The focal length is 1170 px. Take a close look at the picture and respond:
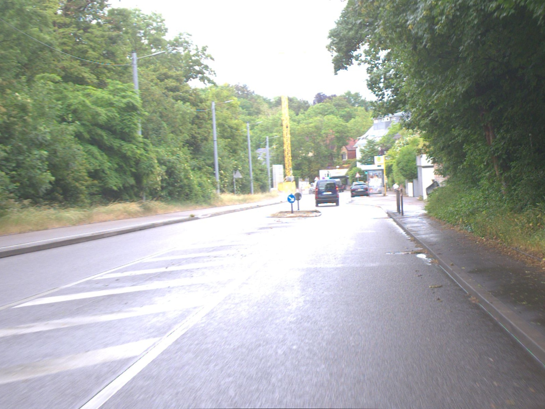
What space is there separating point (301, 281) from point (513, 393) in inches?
378

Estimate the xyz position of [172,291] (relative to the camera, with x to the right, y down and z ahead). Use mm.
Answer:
(-1412, 1228, 16513)

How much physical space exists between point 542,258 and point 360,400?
11.8 meters

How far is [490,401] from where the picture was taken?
8.32 m

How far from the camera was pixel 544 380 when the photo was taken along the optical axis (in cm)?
911

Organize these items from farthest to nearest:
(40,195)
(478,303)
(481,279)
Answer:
1. (40,195)
2. (481,279)
3. (478,303)

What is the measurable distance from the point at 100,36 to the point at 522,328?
6309 cm

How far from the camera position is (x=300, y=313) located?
1402 centimetres

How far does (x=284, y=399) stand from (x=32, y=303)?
23.7ft

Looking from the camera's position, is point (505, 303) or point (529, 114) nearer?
point (505, 303)

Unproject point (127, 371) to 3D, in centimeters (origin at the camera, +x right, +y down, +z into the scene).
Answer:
(-117, 134, 948)

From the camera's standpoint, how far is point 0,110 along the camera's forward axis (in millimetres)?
42012

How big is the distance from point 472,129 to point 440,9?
15.4 metres

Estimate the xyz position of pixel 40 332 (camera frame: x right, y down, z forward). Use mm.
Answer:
(-2356, 1289, 11863)

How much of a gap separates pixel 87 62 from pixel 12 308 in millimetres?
56984

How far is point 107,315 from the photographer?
13712mm

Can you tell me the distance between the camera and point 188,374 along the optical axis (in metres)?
9.40

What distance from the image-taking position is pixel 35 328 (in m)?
12.5

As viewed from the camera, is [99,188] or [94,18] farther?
[94,18]

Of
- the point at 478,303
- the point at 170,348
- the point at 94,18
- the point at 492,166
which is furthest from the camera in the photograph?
the point at 94,18

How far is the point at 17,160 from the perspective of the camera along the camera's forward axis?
4294 cm

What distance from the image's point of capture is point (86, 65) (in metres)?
69.8

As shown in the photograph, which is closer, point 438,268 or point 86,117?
point 438,268
